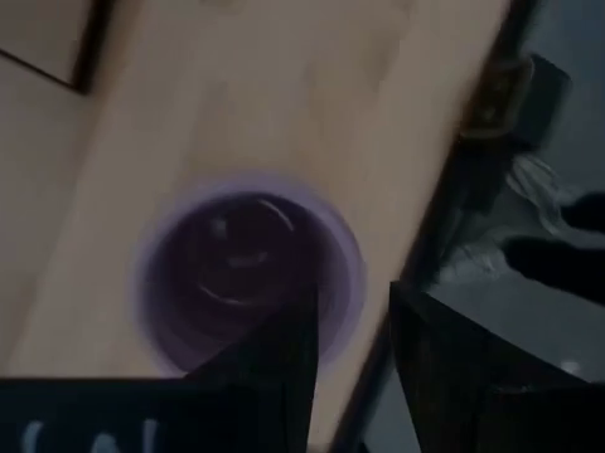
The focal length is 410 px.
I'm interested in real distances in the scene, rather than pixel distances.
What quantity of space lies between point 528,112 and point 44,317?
290mm

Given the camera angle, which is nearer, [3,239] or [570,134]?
[3,239]

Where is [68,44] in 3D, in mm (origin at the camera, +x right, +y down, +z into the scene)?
(-123, -96, 221)

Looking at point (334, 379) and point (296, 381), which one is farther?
point (334, 379)

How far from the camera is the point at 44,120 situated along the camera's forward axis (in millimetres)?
223

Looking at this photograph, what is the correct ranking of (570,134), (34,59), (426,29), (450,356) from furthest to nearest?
(570,134) → (426,29) → (34,59) → (450,356)

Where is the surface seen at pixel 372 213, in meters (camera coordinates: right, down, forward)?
(0.045, -0.008, 0.261)

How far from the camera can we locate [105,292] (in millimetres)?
240

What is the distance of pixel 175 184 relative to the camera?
0.239 metres

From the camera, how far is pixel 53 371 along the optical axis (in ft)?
0.791

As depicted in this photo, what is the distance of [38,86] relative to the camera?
0.725ft

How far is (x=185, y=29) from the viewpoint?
0.752ft

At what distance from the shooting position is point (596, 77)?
114.1 cm

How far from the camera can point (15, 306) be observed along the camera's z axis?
0.233 meters

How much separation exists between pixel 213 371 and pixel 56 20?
233 millimetres

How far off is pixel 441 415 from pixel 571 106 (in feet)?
4.457

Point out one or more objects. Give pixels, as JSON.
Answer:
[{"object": "lone lavender mug", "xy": [250, 277]}]

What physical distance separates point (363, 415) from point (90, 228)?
212mm
